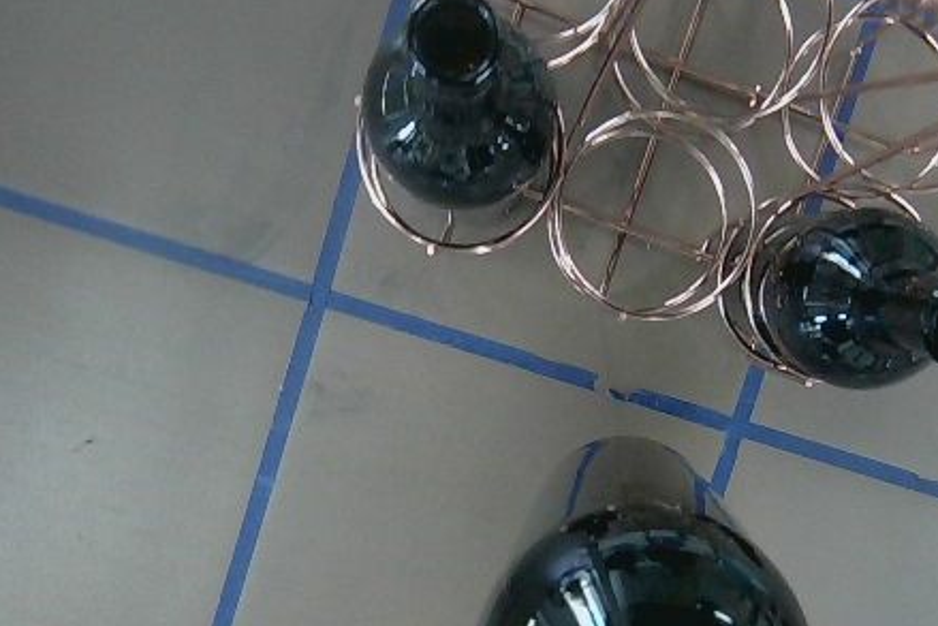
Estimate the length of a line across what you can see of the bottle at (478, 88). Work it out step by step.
True size ≈ 6.9 cm
Opposite edges: (393, 178), (524, 40)
Apparent size = √((524 - 393)² + (178 - 40)²) = 190 px
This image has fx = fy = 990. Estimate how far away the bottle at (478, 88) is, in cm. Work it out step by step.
Depth = focal length · true size / apparent size = 990 · 6.9 / 190 = 36.0 cm
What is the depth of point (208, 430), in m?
0.526
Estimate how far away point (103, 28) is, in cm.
49.2
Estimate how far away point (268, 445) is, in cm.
53.0
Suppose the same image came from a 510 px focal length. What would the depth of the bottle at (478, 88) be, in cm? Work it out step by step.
Depth = focal length · true size / apparent size = 510 · 6.9 / 190 = 18.5 cm
